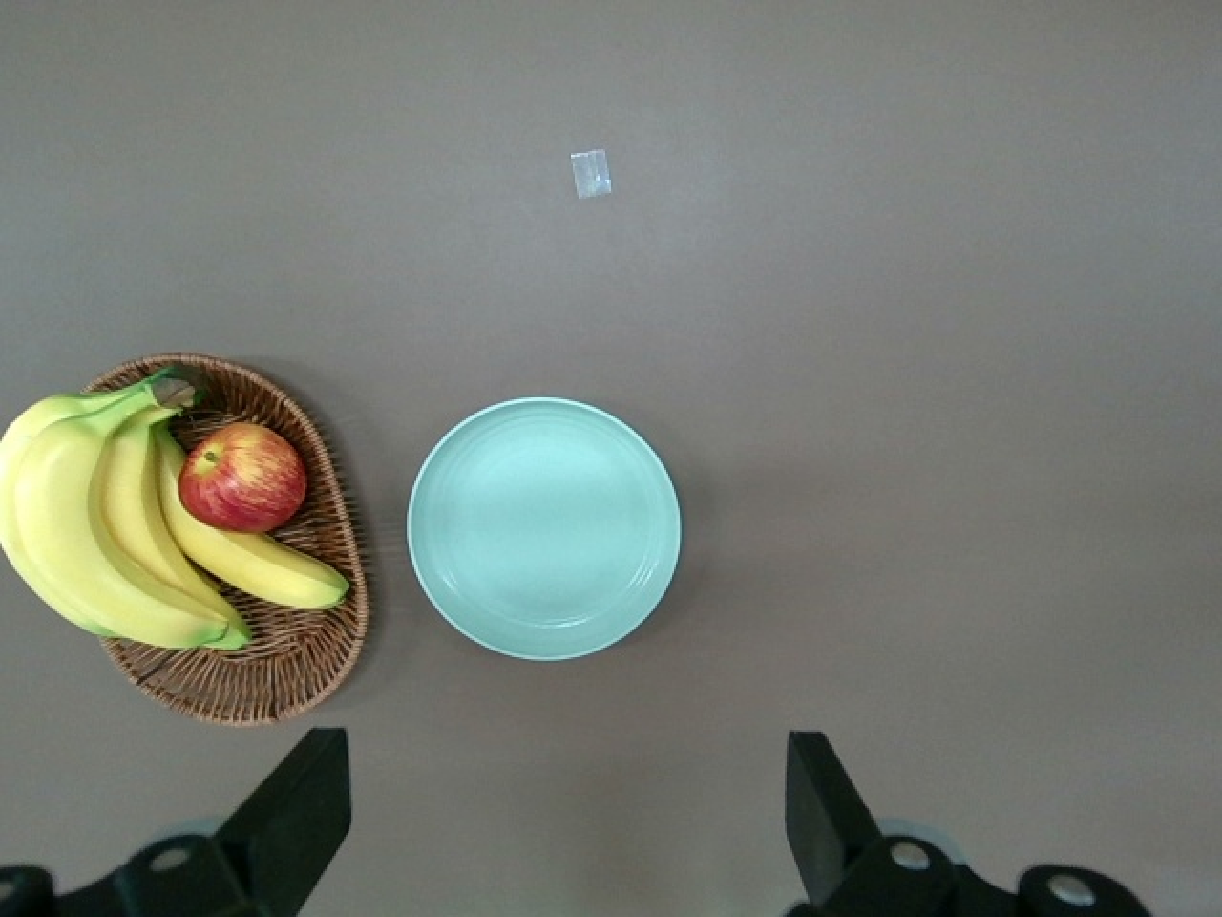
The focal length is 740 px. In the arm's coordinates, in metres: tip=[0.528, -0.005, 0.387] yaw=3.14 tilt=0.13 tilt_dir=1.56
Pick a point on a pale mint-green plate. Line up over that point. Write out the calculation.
Pale mint-green plate: pixel (545, 533)
Where the gripper would land: (603, 439)
Error right in the picture ≈ -0.046 m
Error up in the picture ≈ -0.072 m
Picture right, in the arm's axes = (cos(yaw), sin(yaw)) = (cos(3.14), sin(3.14)) = (-1.000, 0.002)
Picture up, in the arm's axes = (-sin(yaw), cos(yaw)) = (-0.002, -1.000)
Move = error right × picture right + error up × picture up = -0.046 × (-1.000, 0.002) + (-0.072) × (-0.002, -1.000) = (0.046, 0.072) m
Goal = tip + move = (0.528, -0.005) + (0.046, 0.072) = (0.574, 0.067) m
Length of the move = √(0.046² + 0.072²) = 0.085 m
Lined up already (within 0.02 m)? 0.085 ≥ 0.02, so no
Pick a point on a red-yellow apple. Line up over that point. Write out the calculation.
Red-yellow apple: pixel (243, 476)
Where the gripper would land: (603, 439)
Error right in the picture ≈ -0.232 m
Error up in the picture ≈ -0.007 m
Picture right, in the arm's axes = (cos(yaw), sin(yaw)) = (cos(3.14), sin(3.14)) = (-1.000, 0.002)
Picture up, in the arm's axes = (-sin(yaw), cos(yaw)) = (-0.002, -1.000)
Move = error right × picture right + error up × picture up = -0.232 × (-1.000, 0.002) + (-0.007) × (-0.002, -1.000) = (0.232, 0.007) m
Goal = tip + move = (0.528, -0.005) + (0.232, 0.007) = (0.760, 0.002) m
Length of the move = √(0.232² + 0.007²) = 0.232 m
Lined up already (within 0.02 m)? 0.232 ≥ 0.02, so no
